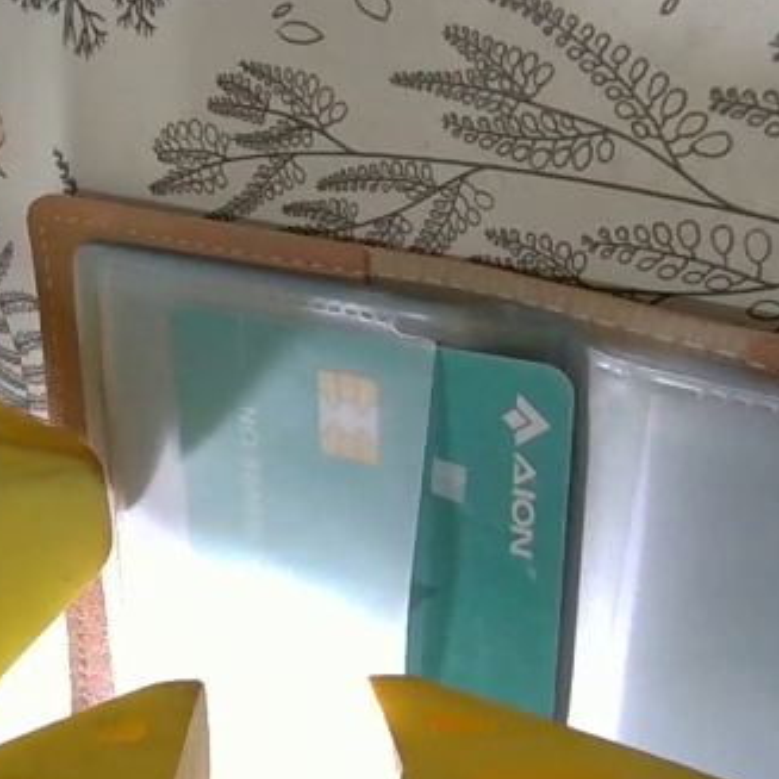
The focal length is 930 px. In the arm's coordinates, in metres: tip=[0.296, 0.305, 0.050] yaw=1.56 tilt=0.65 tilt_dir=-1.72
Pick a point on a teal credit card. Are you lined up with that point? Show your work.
Teal credit card: at (489, 570)
Where the gripper would land if lowered vertically: (414, 600)
Error right in the image ≈ 0.009 m
Error up in the image ≈ 0.007 m
Image right, in the arm's axes = (cos(yaw), sin(yaw)) = (cos(1.56), sin(1.56)) = (0.011, 1.000)
Image up, in the arm's axes = (-sin(yaw), cos(yaw)) = (-1.000, 0.011)
Move = error right × image right + error up × image up = 0.009 × (0.011, 1.000) + 0.007 × (-1.000, 0.011) = (-0.007, 0.009) m
Goal = tip + move = (0.296, 0.305) + (-0.007, 0.009) = (0.289, 0.314) m
Distance to move = √((-0.007)² + 0.009²) = 0.011 m
Lined up (within 0.02 m)? 0.011 < 0.02, so yes
